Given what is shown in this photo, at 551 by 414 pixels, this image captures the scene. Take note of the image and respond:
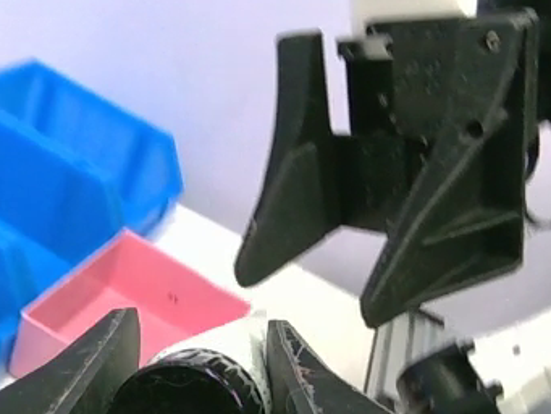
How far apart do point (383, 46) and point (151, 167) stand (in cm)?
50.9

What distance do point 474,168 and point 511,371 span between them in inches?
12.60

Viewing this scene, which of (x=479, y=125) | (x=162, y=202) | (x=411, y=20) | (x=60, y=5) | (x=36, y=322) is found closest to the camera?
(x=479, y=125)

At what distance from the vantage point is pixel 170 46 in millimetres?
814

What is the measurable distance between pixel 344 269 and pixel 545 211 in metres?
0.259

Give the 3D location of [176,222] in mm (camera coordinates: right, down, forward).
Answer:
(-128, 20, 812)

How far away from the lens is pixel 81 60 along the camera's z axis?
0.848m

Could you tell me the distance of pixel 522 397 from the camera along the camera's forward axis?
0.521 m

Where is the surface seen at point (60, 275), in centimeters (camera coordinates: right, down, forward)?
(-22.2, 7.1, 63.7)

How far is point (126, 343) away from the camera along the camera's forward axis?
12.5 cm

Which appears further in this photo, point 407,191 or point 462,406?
point 462,406

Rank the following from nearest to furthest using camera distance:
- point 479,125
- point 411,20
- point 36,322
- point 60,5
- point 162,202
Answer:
point 479,125, point 411,20, point 36,322, point 162,202, point 60,5

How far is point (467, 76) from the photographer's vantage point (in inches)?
9.84

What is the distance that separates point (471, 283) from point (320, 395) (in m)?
0.181

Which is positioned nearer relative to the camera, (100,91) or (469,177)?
(469,177)

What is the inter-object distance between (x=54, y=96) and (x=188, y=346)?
2.337ft

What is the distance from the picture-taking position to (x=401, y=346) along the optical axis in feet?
2.620

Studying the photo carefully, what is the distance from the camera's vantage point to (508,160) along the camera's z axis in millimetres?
259

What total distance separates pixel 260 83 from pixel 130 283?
12.33 inches

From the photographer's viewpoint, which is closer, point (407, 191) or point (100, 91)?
point (407, 191)

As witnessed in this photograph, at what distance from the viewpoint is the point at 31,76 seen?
76.0cm

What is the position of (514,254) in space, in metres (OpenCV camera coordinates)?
(0.098, 0.020, 0.269)

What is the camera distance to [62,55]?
0.852 m
